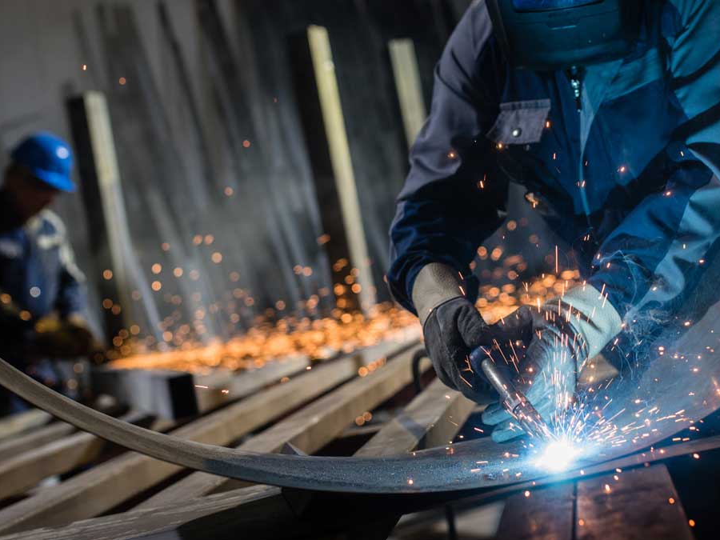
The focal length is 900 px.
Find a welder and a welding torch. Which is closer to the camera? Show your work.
Welder: pixel (20, 278), depth ≈ 329.8 cm
Welding torch: pixel (507, 391), depth ≈ 118.3 cm
Compare the depths: 118.3 < 329.8
Closer: welding torch
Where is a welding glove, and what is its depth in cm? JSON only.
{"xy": [554, 353], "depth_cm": 122.8}
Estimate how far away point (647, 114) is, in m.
1.25
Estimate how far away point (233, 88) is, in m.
1.56
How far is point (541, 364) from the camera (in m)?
1.21
